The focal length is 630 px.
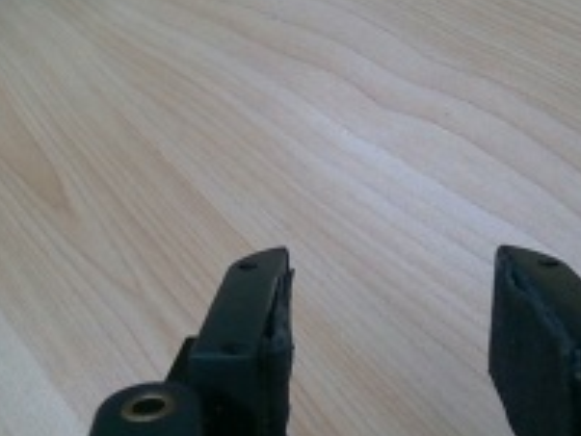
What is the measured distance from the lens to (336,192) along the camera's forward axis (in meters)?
0.21

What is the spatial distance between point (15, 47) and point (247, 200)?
14.9cm

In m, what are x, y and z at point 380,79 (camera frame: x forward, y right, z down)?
(0.235, 0.034, -0.051)

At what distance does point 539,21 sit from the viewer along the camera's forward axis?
0.760 feet

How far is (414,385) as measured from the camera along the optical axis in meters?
0.17

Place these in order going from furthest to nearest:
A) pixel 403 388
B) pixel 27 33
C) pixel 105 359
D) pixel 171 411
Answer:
pixel 27 33
pixel 105 359
pixel 403 388
pixel 171 411

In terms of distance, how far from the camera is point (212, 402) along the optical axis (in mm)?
73

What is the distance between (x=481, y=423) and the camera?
0.16 metres

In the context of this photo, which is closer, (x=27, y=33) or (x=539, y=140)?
(x=539, y=140)

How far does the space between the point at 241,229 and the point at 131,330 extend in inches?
1.90

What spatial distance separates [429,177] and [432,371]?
66mm

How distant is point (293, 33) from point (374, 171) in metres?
0.08

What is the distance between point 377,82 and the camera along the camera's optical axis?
235 mm

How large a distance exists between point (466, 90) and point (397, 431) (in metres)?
0.12

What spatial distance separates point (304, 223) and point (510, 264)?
12.2 cm

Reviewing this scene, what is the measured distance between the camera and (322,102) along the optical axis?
236mm

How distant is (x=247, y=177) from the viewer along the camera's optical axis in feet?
0.74

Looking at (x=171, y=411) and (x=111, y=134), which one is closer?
(x=171, y=411)

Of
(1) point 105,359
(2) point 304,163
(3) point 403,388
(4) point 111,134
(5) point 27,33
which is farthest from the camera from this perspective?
(5) point 27,33

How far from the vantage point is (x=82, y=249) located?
0.743 feet

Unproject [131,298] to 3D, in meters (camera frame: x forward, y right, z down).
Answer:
(0.211, -0.052, 0.027)

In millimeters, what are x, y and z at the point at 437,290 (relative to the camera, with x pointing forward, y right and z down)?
(186, 45, 22)

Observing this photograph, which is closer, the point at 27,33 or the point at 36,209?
the point at 36,209
